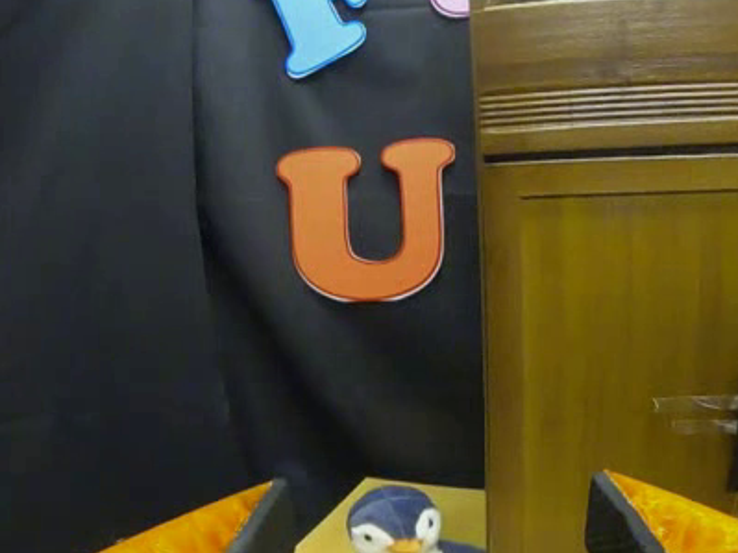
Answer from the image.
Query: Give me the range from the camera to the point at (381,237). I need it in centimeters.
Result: 96 cm
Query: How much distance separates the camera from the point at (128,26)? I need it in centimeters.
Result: 82 cm
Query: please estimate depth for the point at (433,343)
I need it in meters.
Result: 0.96 m
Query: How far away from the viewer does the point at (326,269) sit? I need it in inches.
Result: 39 in
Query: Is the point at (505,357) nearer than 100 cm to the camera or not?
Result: yes
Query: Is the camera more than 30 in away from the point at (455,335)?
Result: yes
